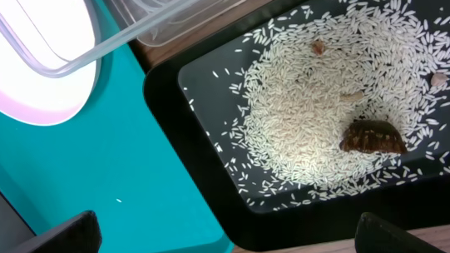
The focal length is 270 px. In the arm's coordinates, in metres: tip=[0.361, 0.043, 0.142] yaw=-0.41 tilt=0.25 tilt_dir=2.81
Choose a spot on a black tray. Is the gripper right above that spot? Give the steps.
Black tray: at (437, 200)
Going straight down, the gripper lands at: (271, 96)
Offset right in the picture ≈ 0.136 m
Offset up in the picture ≈ -0.070 m
Picture right, in the arm's axes = (cos(yaw), sin(yaw)) = (cos(-0.41), sin(-0.41)) = (0.917, -0.399)
Picture up, in the arm's axes = (-sin(yaw), cos(yaw)) = (0.399, 0.917)
Move = offset right × picture right + offset up × picture up = 0.136 × (0.917, -0.399) + (-0.070) × (0.399, 0.917) = (0.097, -0.118) m
Target = tip + move = (0.361, 0.043) + (0.097, -0.118) = (0.458, -0.075) m
Length of the move = √(0.097² + (-0.118)²) = 0.153 m
Lined up (within 0.02 m)? 0.153 ≥ 0.02, so no
